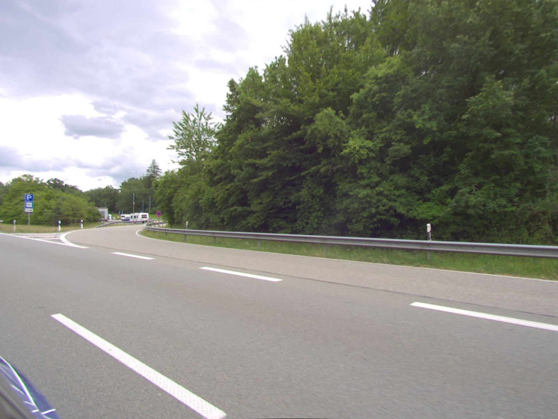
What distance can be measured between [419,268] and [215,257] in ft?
21.9

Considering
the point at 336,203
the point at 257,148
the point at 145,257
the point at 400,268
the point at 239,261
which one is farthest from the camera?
the point at 257,148

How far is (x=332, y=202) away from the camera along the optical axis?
16.9 m

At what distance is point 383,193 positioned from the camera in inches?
528

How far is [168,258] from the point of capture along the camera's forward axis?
11759 millimetres

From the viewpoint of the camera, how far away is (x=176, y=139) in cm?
3334

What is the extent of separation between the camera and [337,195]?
51.3 ft

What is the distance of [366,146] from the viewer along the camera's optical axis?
543 inches

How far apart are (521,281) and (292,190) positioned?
40.9 feet

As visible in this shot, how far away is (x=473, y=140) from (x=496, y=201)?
2514 mm

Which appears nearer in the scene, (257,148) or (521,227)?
(521,227)

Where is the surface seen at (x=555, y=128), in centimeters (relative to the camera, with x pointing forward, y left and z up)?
(1283, -1059, 301)

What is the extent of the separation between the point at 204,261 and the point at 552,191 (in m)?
12.4

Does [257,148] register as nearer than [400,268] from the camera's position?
No

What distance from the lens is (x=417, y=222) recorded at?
45.4ft

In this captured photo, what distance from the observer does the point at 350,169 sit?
51.9 ft

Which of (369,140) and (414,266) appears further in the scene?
(369,140)

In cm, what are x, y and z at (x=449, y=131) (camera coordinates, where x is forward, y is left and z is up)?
(1291, -647, 289)

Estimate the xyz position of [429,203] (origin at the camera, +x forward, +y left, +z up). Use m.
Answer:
(13.19, -5.81, 0.24)

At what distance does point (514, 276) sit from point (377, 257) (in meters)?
4.26

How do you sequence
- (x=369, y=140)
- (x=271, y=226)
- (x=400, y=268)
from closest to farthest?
(x=400, y=268)
(x=369, y=140)
(x=271, y=226)

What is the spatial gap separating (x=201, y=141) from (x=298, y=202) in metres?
19.6

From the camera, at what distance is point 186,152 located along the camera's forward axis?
120 feet
